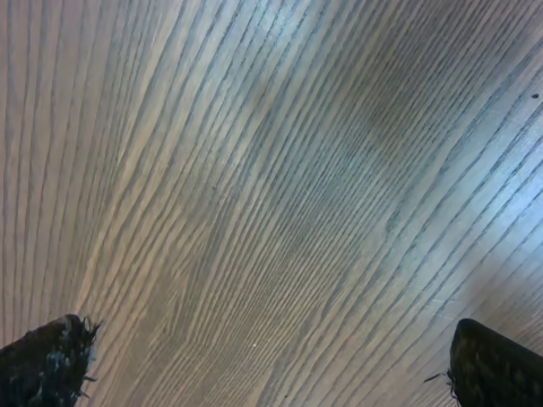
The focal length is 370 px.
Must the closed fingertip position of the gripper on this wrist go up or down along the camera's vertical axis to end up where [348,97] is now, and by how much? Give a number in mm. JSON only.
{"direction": "up", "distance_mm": 91}

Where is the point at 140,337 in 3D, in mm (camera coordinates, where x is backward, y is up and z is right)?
(-304, -111, -108)

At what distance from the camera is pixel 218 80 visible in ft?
0.67

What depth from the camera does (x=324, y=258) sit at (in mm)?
241

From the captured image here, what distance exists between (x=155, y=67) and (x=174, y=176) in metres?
0.07

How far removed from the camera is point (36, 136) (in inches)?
9.41

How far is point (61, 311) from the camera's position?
307mm

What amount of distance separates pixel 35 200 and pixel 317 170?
0.20m

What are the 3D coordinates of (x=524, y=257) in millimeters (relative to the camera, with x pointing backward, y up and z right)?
(-217, -32, 152)

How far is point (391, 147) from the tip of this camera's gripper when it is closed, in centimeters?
14.3

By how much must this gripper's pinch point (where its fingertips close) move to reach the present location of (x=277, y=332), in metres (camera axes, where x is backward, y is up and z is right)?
(-0.181, -0.063, 0.004)

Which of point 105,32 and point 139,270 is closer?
point 105,32

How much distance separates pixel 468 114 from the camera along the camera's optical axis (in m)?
0.19

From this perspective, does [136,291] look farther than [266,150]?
Yes

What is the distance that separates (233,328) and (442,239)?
164mm

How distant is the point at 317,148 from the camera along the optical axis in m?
0.21

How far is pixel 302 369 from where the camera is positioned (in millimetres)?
288

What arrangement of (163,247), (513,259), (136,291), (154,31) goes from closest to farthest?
(154,31) → (513,259) → (163,247) → (136,291)

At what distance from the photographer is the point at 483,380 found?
0.08m

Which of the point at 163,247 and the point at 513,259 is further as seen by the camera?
the point at 163,247

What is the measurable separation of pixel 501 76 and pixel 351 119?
7.5cm

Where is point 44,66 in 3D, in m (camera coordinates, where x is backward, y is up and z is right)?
(-0.217, 0.082, -0.135)

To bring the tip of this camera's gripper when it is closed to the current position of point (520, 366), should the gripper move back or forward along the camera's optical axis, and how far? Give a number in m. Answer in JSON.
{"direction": "back", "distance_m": 0.024}

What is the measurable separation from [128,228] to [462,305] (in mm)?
232

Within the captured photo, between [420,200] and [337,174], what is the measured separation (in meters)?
0.05

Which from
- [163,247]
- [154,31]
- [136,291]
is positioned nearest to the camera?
[154,31]

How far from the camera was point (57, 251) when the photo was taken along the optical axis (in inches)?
10.98
